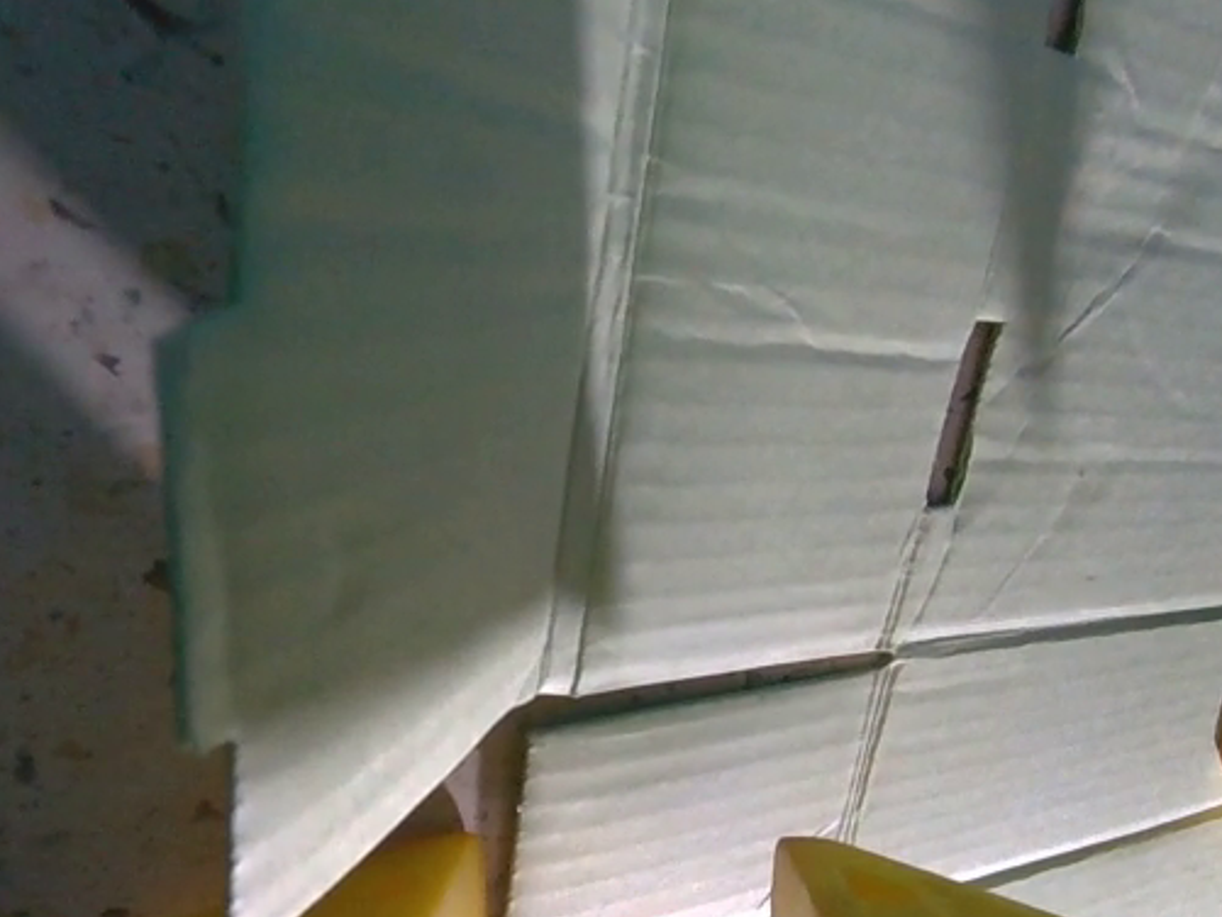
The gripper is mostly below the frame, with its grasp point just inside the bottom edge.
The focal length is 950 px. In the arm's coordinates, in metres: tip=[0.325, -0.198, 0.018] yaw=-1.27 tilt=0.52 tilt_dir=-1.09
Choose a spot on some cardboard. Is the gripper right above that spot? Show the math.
Cardboard: pixel (628, 247)
Going straight down, the gripper lands at: (593, 842)
Error right in the image ~ 0.004 m
Error up in the image ~ 0.060 m
Image right, in the arm's axes = (cos(yaw), sin(yaw)) = (cos(-1.27), sin(-1.27)) = (0.296, -0.955)
Image up, in the arm's axes = (-sin(yaw), cos(yaw)) = (0.955, 0.296)
Move = error right * image right + error up * image up = 0.004 * (0.296, -0.955) + 0.060 * (0.955, 0.296) = (0.058, 0.014) m
Target = tip + move = (0.325, -0.198) + (0.058, 0.014) = (0.383, -0.184) m
Length of the move = sqrt(0.058**2 + 0.014**2) = 0.060 m
Lined up (within 0.02 m)? 0.060 >= 0.02, so no
